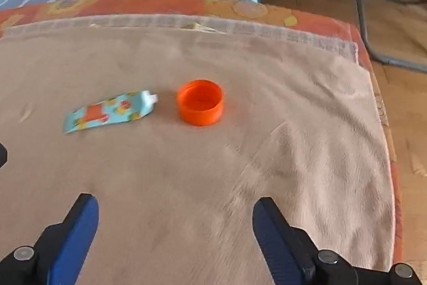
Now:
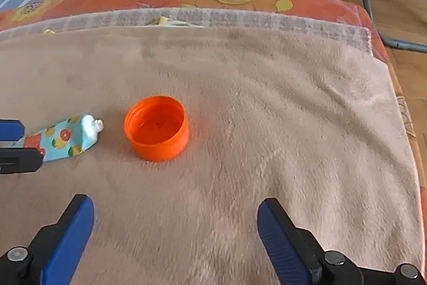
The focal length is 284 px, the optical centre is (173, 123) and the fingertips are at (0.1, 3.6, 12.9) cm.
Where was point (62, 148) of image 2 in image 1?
[122, 115]
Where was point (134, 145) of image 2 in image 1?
[183, 112]
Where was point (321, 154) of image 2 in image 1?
[316, 128]
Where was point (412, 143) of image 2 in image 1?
[385, 130]
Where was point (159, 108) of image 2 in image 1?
[202, 89]
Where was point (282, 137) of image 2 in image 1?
[289, 114]
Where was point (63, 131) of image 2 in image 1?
[123, 102]
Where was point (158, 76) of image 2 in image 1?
[197, 68]
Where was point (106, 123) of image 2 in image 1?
[159, 97]
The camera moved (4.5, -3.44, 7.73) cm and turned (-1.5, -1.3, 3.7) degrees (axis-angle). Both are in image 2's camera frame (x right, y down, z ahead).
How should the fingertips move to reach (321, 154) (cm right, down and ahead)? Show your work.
Match in image 1: (316, 128)
Lens distortion: too large to triangulate
Depth by eye: about 18.7 cm
Right of the camera: about 10.9 cm
Down from the camera: about 2.3 cm
Offset = (right, down, depth) - fingertips = (10.9, 2.3, 18.7) - (0.1, 3.6, 12.9) = (10.8, -1.3, 5.8) cm
Would closing now pinch that exact spot? no
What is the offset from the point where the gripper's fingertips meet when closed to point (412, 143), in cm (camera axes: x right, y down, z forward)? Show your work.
Match in image 1: (385, 130)
Lens distortion: too large to triangulate
Depth by eye: about 18.1 cm
Right of the camera: about 20.8 cm
Down from the camera: about 1.7 cm
Offset = (right, down, depth) - fingertips = (20.8, 1.7, 18.1) - (0.1, 3.6, 12.9) = (20.7, -1.9, 5.2) cm
Would closing now pinch that exact spot? no
